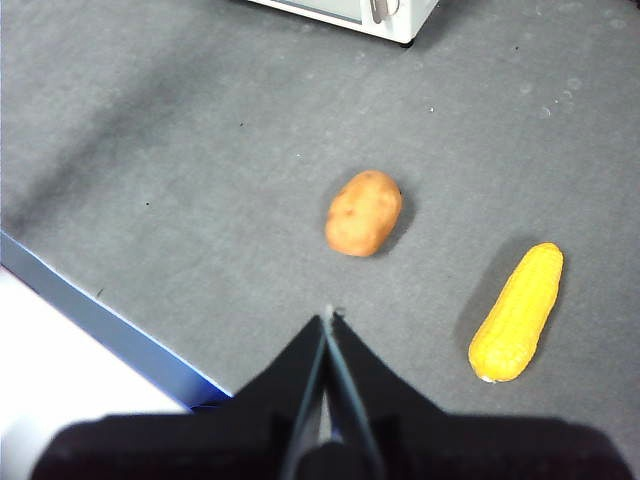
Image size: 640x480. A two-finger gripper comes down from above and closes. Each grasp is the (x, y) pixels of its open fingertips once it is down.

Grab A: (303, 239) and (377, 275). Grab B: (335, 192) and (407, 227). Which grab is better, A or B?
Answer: B

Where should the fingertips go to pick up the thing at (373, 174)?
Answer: [[328, 202], [404, 231]]

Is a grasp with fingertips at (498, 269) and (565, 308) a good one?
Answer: Yes

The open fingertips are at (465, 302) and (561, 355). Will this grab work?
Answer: Yes

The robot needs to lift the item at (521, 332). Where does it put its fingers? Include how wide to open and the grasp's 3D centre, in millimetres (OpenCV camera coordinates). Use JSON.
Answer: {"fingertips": [[484, 295], [553, 333]], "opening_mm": 62, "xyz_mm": [164, 66, 391]}

